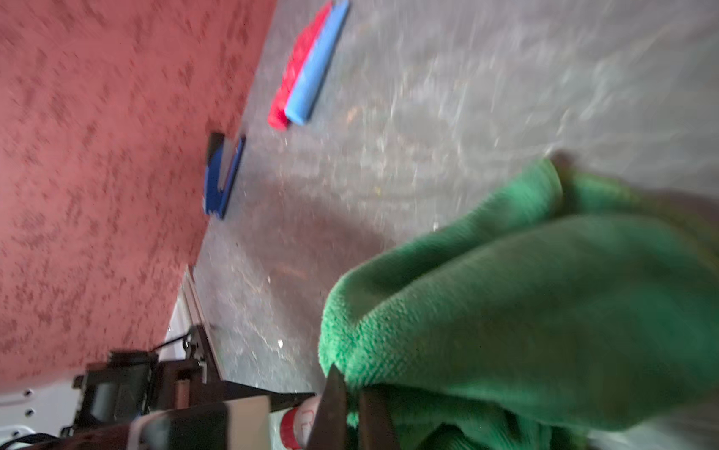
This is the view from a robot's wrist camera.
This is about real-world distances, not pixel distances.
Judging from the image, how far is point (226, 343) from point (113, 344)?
Roughly 42.4 centimetres.
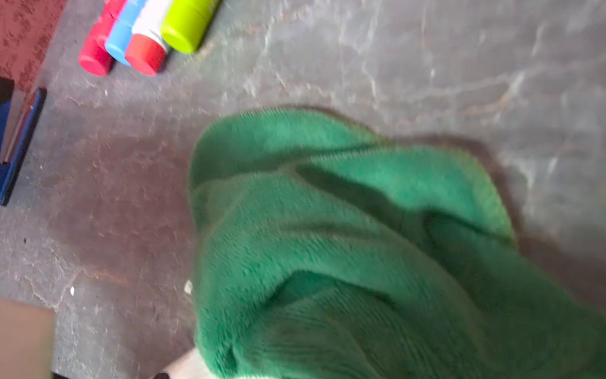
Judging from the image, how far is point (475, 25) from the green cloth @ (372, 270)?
Roughly 10.8 centimetres.
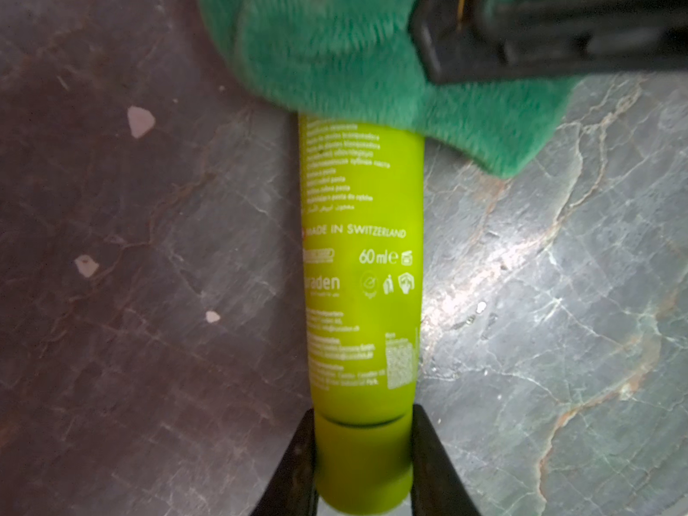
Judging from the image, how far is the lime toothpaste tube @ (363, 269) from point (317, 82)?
Roughly 4.5 centimetres.
